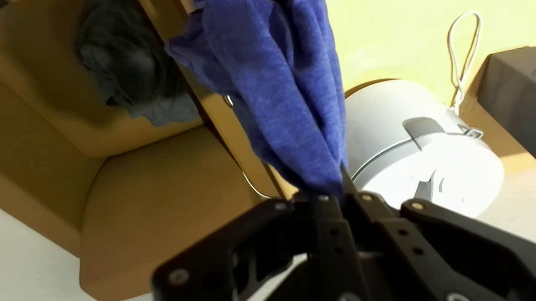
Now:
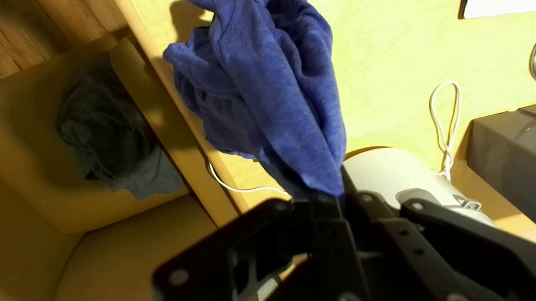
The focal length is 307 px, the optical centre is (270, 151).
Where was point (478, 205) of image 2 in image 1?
[480, 133]
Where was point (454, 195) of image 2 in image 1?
[459, 125]
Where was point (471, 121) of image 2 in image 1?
[488, 56]
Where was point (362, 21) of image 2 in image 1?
out of view
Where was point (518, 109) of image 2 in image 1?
out of view
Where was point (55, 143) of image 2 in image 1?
[75, 68]
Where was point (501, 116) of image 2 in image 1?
[520, 52]
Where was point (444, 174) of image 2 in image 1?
[453, 109]
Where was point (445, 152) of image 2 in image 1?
[457, 87]
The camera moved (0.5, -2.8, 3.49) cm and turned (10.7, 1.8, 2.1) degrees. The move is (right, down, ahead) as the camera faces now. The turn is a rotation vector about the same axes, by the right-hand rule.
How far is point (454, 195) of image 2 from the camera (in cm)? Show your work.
Same point in image 1: (459, 125)
Lens distortion: small
With the camera's turn undone = (459, 125) rotated by (-10.7, -1.8, -2.1) degrees = (446, 176)
Disparity in y = 176 - 195 = -19 px
Pixels from centre = 176 - 151 = 25 px
Depth = (focal length * move down - pixels from centre * move ahead) / disparity = (307 * (-2.8) - 25 * 3.49) / (-19) = (-859.6 - 87.25) / (-19) = -946.85 / (-19) = 49.8 cm
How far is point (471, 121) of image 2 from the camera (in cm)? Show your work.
Same point in image 1: (488, 56)
Lens distortion: small
With the camera's turn undone = (488, 56) rotated by (-10.7, -1.8, -2.1) degrees = (463, 110)
Disparity in y = 110 - 121 = -11 px
Pixels from centre = 110 - 151 = -41 px
Depth = (focal length * move down - pixels from centre * move ahead) / disparity = (307 * (-2.8) - (-41) * 3.49) / (-11) = (-859.6 - (-143.09)) / (-11) = -716.51 / (-11) = 65.1 cm
